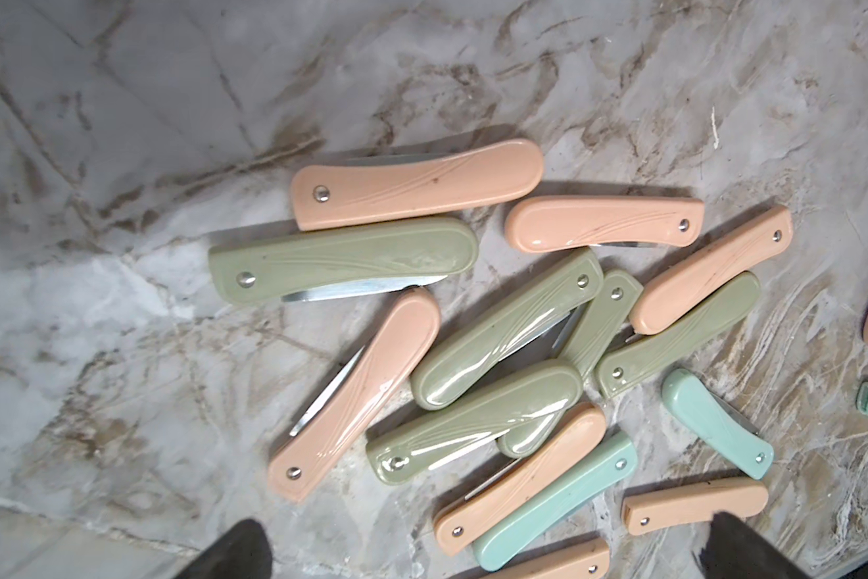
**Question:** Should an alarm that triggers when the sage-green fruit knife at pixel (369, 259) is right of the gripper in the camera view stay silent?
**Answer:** yes

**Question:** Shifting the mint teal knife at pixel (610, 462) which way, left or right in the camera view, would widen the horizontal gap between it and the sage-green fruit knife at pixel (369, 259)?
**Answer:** right

